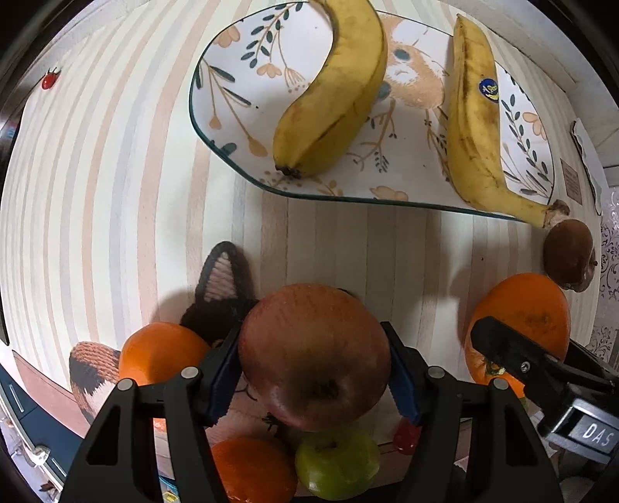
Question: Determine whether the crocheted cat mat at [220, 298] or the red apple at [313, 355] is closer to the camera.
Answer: The red apple sits closer.

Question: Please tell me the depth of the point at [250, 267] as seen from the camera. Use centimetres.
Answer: Roughly 12.6 centimeters from the viewpoint.

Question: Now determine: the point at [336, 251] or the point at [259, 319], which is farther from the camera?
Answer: It would be the point at [336, 251].

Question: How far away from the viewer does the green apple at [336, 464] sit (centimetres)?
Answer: 9.3 centimeters or so.

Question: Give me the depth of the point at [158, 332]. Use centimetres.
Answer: Maybe 9.5 centimeters.

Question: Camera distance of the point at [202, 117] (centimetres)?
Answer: The point at [202, 117] sits about 9.2 centimeters away.

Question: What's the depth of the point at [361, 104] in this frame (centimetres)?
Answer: 8.9 centimeters, roughly.

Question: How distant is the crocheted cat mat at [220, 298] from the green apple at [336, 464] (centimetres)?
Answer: That's roughly 11.5 centimeters.

